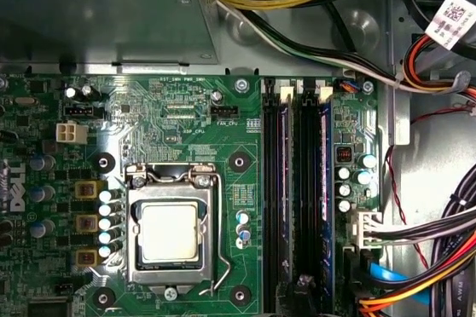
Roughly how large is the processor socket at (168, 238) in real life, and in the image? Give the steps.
Physical span ≈ 3.2 cm
Endpoints: (168, 202), (168, 262)
Span in pixels = 262 - 202 = 60 px
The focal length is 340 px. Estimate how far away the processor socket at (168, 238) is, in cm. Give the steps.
Depth = focal length * physical span / span in pixels = 340 * 3.2 / 60 = 18.1 cm
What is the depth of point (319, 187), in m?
0.183
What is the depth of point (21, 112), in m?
0.185
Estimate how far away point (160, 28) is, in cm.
15.0
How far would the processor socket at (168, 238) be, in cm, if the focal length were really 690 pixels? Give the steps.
Depth = focal length * physical span / span in pixels = 690 * 3.2 / 60 = 36.8 cm
